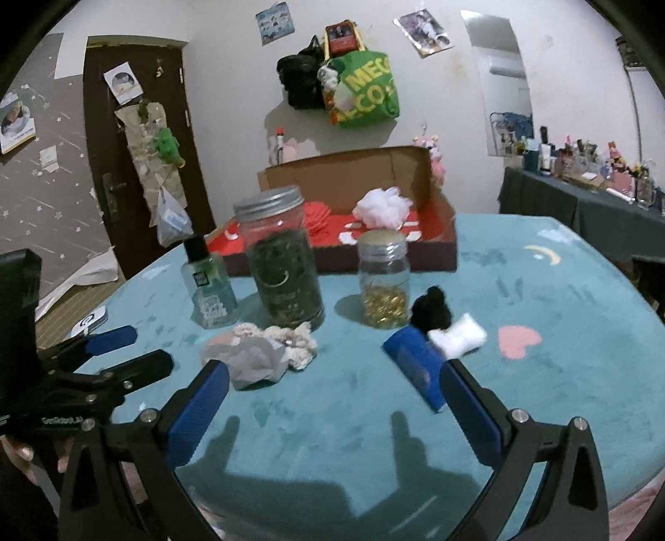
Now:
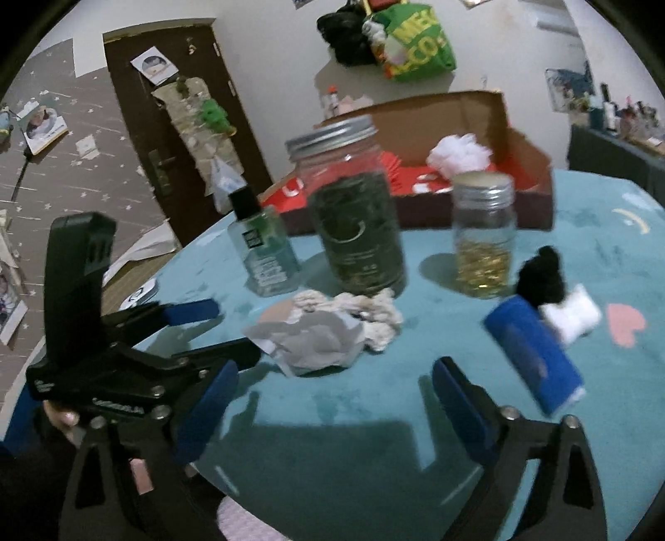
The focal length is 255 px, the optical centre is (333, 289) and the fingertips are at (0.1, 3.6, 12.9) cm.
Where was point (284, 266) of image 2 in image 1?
[225, 303]
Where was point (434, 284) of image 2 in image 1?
[346, 319]
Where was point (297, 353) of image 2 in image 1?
[238, 369]
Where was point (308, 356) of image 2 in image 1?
[246, 371]
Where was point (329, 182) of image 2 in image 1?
[263, 239]
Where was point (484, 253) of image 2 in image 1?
[385, 293]
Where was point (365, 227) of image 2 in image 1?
[289, 275]
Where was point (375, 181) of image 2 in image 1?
[297, 240]
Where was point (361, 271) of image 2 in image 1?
[286, 309]
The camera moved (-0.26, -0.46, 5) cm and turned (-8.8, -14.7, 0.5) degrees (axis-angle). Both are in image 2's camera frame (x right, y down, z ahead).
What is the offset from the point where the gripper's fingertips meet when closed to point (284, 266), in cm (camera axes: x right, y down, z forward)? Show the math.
Same point in image 1: (225, 303)
Lens distortion: too large to triangulate
Estimated depth ≈ 22.4 cm
Right of the camera = (x - centre x) * depth / focal length = (284 - 333) * 22.4 / 255 = -4.3 cm
Down from the camera = (y - centre y) * depth / focal length = (266 - 289) * 22.4 / 255 = -2.0 cm
Offset = (right, down, depth) - fingertips = (-4.3, -2.0, 22.4) - (0.1, 3.6, 12.9) = (-4.4, -5.6, 9.5) cm
Would closing now pinch that exact spot? no
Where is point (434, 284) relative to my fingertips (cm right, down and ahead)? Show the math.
Same point in image 1: (346, 319)
Lens distortion: too large to triangulate
Estimated depth ≈ 18.2 cm
Right of the camera ≈ 7.6 cm
Down from the camera ≈ -0.3 cm
Offset = (right, down, depth) - fingertips = (7.6, -0.3, 18.2) - (0.1, 3.6, 12.9) = (7.5, -3.9, 5.3) cm
Would closing now pinch that exact spot? no
